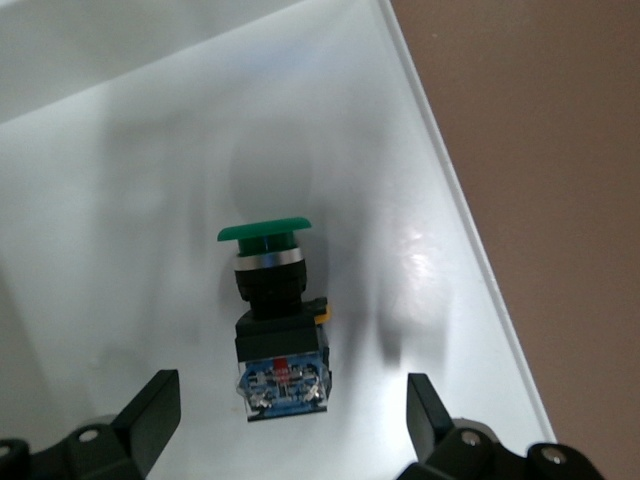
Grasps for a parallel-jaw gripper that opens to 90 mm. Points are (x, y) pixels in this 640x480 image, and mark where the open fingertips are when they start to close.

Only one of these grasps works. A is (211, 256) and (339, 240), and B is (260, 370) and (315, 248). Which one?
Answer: A

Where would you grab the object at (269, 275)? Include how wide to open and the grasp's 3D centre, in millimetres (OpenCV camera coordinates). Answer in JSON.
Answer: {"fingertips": [[221, 317], [354, 302]], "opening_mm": 60, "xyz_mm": [-16, 30, 172]}

